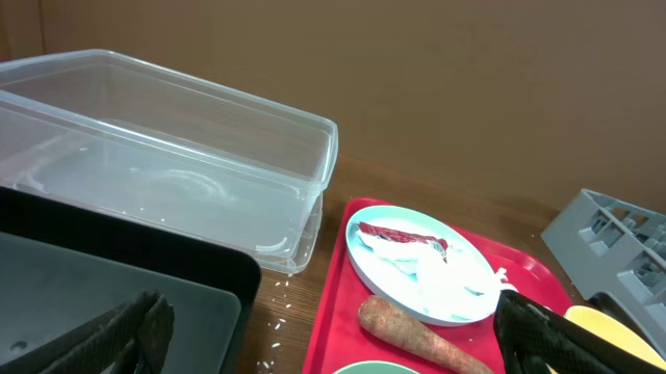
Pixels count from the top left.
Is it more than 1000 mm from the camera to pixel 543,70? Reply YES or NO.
NO
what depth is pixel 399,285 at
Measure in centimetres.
Its depth is about 35.7 cm.
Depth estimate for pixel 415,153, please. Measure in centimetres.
Roughly 61.8 cm.
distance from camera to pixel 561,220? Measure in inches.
21.5 in.
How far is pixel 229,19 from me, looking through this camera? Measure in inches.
About 21.1 in from the camera.
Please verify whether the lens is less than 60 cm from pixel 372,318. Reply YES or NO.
YES
